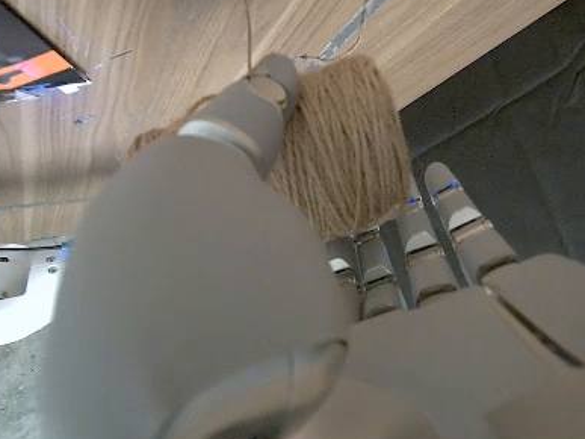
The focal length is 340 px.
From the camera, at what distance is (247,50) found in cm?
34.7

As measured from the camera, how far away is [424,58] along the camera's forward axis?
445mm

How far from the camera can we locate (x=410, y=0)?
33.2 cm

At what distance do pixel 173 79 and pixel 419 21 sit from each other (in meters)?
0.270

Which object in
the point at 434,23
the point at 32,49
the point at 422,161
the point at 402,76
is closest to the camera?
the point at 32,49

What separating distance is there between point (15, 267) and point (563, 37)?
2.255 ft

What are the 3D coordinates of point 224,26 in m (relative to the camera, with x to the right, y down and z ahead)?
(-0.057, -0.154, 0.309)

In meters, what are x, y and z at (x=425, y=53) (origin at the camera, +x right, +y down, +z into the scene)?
(0.180, -0.204, 0.438)

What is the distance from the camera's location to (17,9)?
0.252m

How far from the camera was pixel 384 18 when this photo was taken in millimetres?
348

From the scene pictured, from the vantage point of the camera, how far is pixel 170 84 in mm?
369

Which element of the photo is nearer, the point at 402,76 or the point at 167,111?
the point at 167,111

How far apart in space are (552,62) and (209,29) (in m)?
0.426

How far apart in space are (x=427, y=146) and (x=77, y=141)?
19.95 inches

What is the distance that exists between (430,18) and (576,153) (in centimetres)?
25.0

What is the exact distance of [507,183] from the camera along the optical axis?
0.470m

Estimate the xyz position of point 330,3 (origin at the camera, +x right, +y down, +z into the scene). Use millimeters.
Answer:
(36, -179, 310)

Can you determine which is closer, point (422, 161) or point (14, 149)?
point (14, 149)

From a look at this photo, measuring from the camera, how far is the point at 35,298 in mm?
392

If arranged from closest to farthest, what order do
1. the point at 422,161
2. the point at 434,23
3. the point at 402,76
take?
the point at 434,23 < the point at 402,76 < the point at 422,161

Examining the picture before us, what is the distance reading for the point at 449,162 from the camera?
541mm

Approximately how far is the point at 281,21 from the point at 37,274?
13.79 inches

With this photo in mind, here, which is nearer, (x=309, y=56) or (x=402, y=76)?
(x=309, y=56)
